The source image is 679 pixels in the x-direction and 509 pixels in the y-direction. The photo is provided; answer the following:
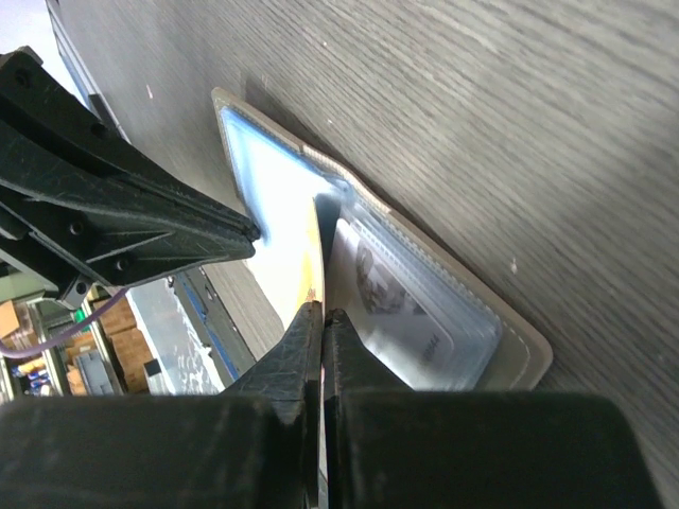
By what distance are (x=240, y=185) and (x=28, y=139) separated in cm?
8.4

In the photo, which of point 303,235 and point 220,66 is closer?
point 303,235

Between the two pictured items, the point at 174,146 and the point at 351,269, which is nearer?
the point at 351,269

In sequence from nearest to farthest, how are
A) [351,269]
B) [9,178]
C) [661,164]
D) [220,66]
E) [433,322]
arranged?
[661,164] → [433,322] → [351,269] → [9,178] → [220,66]

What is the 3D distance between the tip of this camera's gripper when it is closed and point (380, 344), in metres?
0.020

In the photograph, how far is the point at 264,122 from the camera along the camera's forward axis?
0.167 m

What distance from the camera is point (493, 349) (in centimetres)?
11.2

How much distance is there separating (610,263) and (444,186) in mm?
44

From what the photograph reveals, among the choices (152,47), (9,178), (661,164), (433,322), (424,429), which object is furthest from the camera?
(152,47)

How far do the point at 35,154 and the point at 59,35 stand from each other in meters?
0.542

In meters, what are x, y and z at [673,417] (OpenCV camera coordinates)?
(0.064, 0.031, 0.087)

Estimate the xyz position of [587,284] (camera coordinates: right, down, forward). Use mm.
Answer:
(51, 6, 94)

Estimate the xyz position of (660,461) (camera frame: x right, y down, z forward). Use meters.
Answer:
(0.065, 0.042, 0.092)

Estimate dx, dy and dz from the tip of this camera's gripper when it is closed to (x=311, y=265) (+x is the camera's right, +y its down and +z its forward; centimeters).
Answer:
(-0.5, -1.6, 1.3)

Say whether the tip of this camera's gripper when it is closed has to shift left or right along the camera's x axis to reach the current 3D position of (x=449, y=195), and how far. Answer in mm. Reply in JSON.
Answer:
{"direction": "right", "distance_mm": 33}

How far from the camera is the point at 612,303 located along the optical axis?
9.0 cm

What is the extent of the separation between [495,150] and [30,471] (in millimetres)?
98

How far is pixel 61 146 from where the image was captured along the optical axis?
0.189 m

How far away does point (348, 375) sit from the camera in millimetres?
87

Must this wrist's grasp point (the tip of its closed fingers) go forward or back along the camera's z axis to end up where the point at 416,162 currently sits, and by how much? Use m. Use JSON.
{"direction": "back", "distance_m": 0.025}

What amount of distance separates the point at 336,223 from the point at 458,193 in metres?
0.045

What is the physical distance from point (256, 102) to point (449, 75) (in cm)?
10.6

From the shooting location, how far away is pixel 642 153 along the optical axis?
0.256 ft

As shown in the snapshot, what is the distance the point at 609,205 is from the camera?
0.279 ft

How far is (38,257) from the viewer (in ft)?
0.689

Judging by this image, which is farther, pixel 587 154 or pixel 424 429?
pixel 587 154

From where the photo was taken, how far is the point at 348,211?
0.141m
